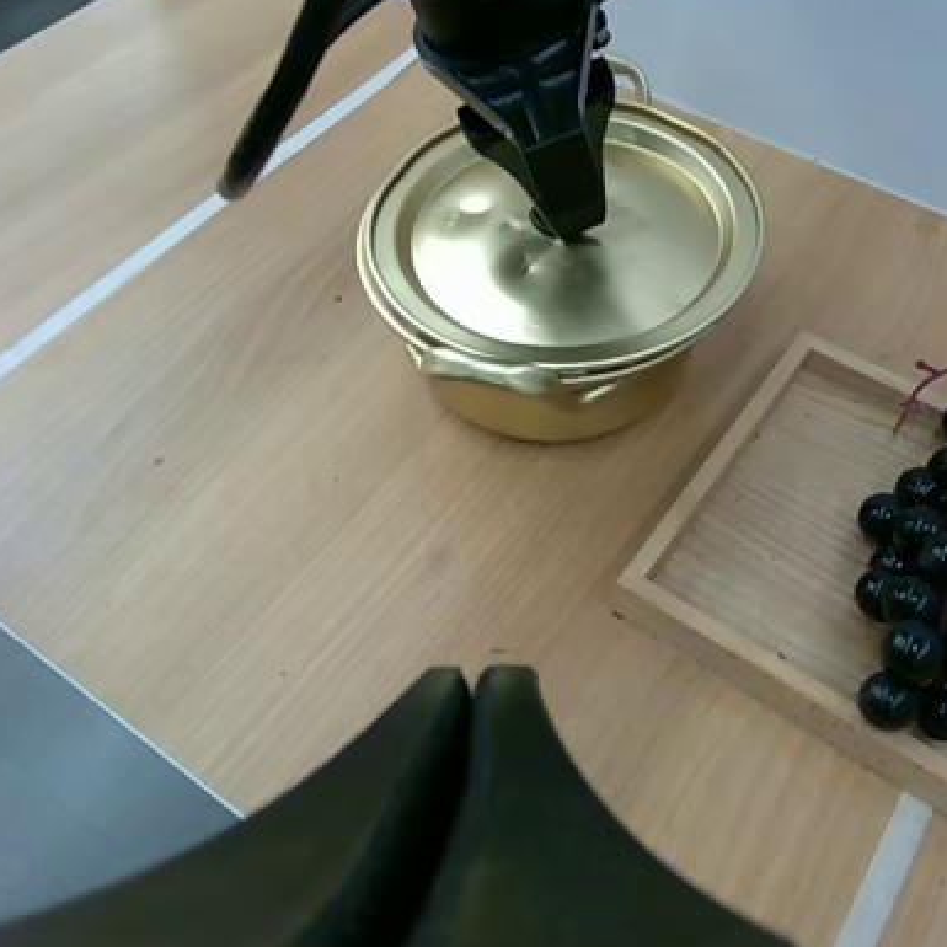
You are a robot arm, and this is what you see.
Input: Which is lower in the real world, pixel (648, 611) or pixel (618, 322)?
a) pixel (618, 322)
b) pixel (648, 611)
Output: b
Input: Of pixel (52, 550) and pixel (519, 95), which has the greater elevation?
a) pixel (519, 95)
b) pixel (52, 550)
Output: a
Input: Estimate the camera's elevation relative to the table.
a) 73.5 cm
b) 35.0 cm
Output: b
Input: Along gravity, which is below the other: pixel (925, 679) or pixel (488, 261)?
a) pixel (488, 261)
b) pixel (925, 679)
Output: b
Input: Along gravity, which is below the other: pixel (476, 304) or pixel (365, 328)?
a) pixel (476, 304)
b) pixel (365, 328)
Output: b
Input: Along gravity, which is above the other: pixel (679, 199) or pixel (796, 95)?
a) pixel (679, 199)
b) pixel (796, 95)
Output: a
